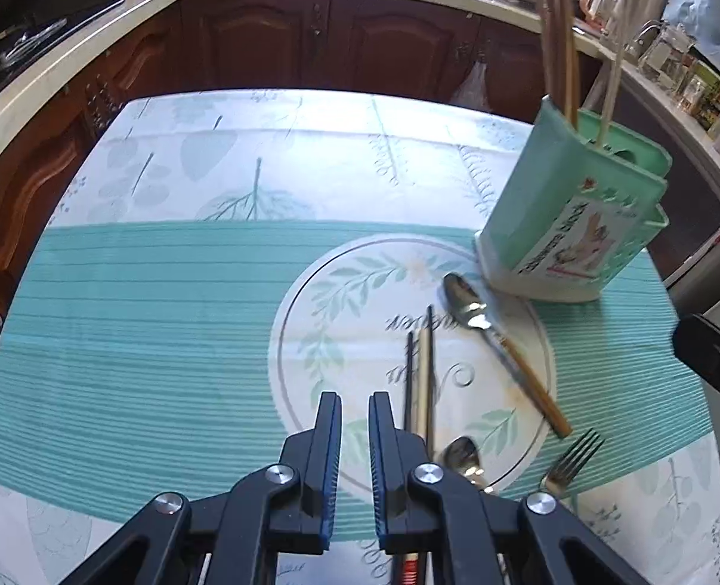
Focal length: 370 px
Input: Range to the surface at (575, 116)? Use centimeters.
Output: 18.7
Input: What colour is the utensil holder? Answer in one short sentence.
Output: The utensil holder is light green.
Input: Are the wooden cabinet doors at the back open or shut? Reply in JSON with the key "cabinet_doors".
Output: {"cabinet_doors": "shut"}
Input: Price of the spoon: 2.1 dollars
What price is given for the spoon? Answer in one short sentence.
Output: The spoon's price is given as 2.1 dollars.
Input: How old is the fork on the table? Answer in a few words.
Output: Can't tell from the photo.
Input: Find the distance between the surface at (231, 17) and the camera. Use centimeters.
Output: 67.7
